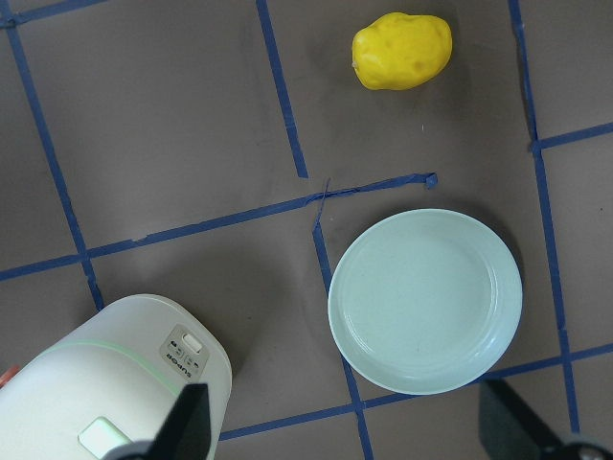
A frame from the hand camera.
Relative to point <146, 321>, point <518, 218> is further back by 74 millimetres.
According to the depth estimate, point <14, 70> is 429 millimetres from the camera.
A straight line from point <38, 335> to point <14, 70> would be 277 millimetres long.
